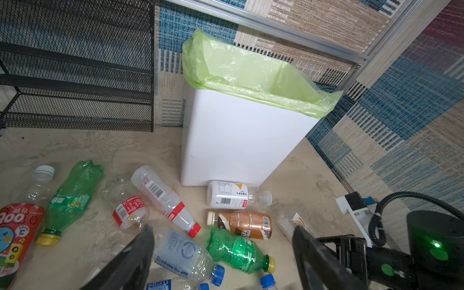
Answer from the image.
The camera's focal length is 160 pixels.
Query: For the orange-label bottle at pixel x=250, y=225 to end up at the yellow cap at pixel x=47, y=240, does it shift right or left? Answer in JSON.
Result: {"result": "left"}
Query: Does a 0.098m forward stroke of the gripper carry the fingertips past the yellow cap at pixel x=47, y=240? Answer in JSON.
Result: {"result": false}
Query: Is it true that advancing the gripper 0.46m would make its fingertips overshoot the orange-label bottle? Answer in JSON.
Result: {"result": true}
